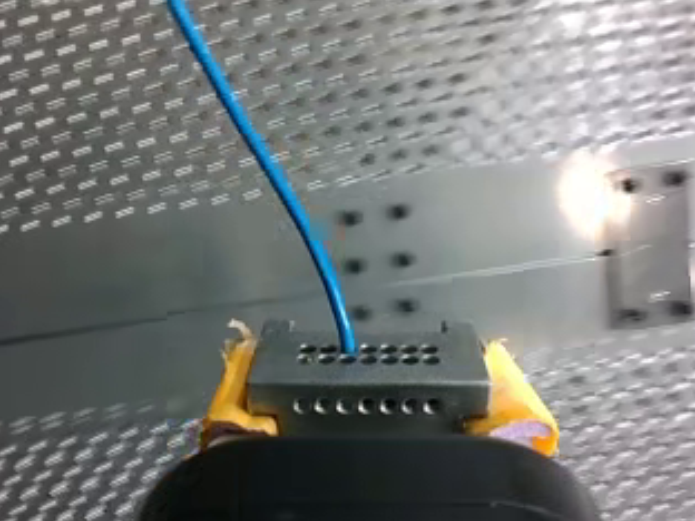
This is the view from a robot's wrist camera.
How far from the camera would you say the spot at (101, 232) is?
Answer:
Approximately 42.3 centimetres.
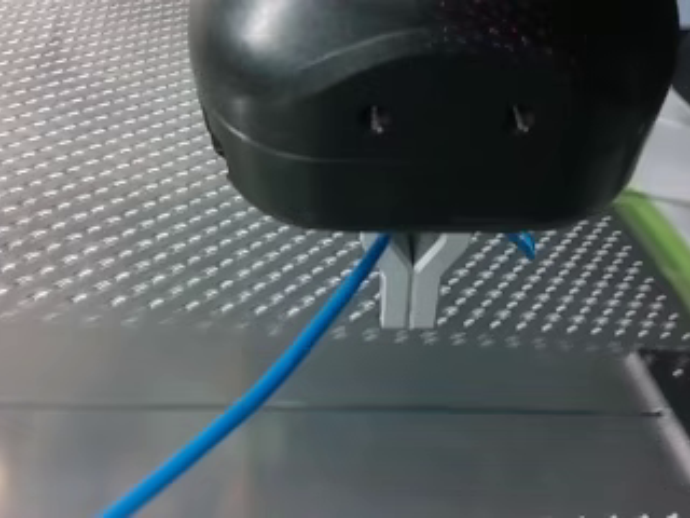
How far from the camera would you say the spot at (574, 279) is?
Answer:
Approximately 50.0 centimetres.
